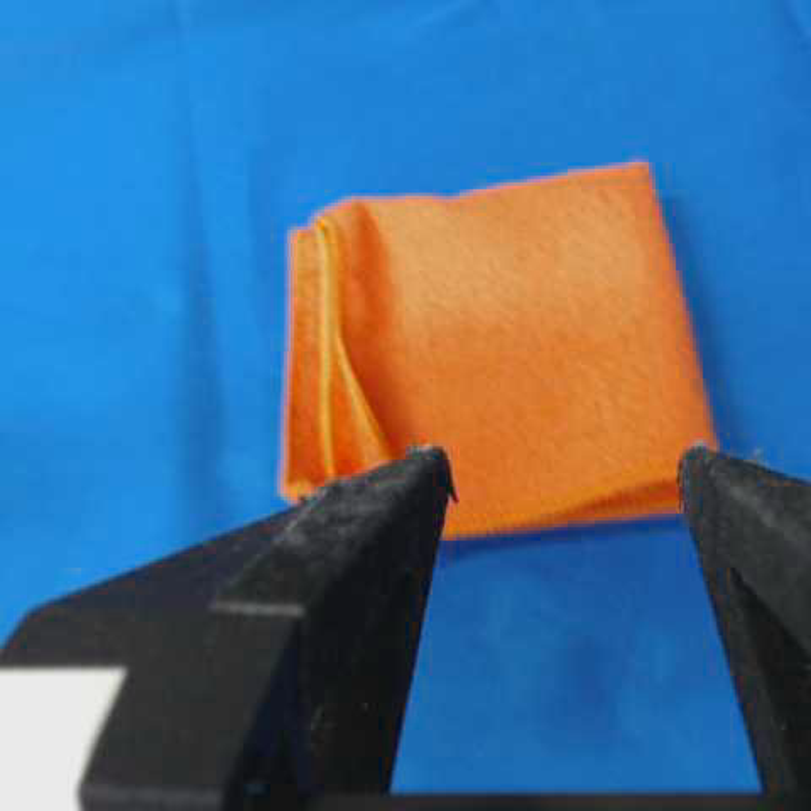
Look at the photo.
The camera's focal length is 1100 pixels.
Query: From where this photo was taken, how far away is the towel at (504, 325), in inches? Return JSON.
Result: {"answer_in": 14.8}
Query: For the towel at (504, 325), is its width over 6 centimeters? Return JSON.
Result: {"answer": true}
